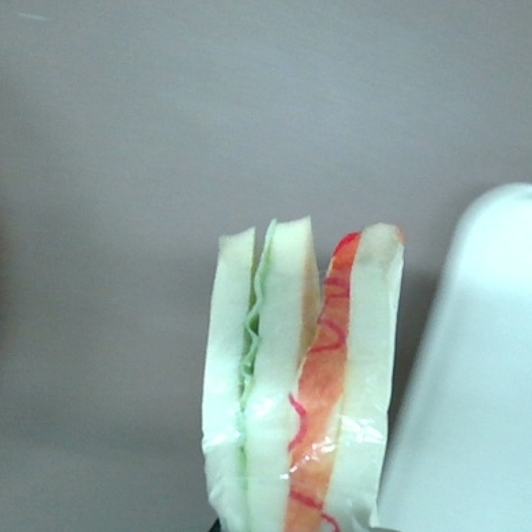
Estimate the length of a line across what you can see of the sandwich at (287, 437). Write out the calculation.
Physical size ≈ 4.4 cm
Opposite edges: (203, 430), (384, 446)
Size in the image = √((384 − 203)² + (446 − 430)²) = 182 px
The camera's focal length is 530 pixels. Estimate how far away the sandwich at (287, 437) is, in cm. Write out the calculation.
Depth = focal length × physical size / size in the image = 530 × 4.4 / 182 = 12.8 cm
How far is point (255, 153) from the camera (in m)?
0.286
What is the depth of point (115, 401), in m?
0.324
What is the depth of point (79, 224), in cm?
29.6
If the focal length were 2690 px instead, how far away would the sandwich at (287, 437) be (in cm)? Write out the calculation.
Depth = focal length × physical size / size in the image = 2690 × 4.4 / 182 = 65.0 cm
